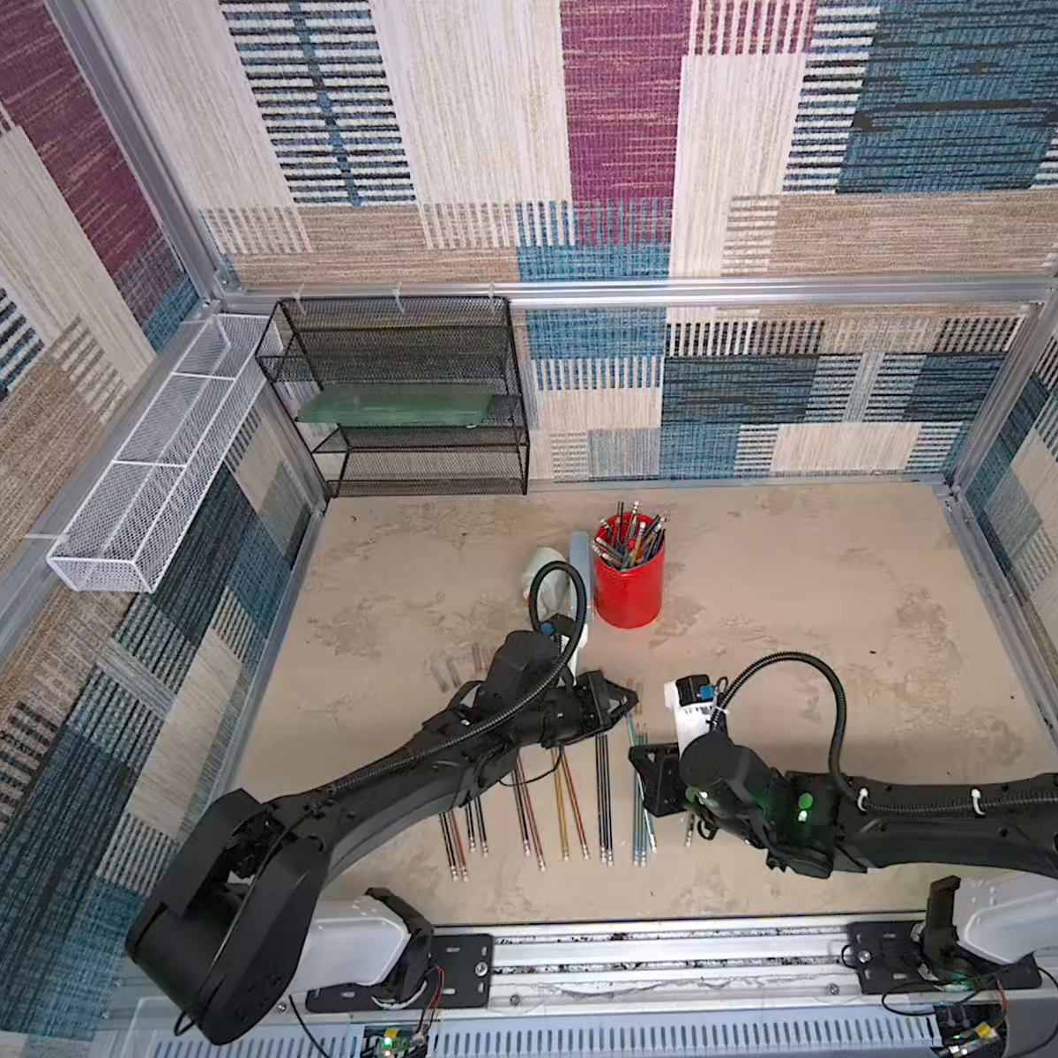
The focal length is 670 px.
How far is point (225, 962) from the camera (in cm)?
40.5
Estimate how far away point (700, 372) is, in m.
1.096
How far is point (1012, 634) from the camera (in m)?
1.056
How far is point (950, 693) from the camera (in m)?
0.967
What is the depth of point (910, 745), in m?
0.920
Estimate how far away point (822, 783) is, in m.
0.617
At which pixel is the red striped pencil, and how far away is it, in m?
(459, 853), 0.831 m
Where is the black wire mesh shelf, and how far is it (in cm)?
(391, 398), 99.4 cm
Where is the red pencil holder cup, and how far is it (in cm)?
(629, 547), 96.4 cm
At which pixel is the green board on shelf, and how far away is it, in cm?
(336, 405), 100.1 cm
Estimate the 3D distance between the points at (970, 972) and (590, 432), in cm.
90.8
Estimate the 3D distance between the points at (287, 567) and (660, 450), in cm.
68.9
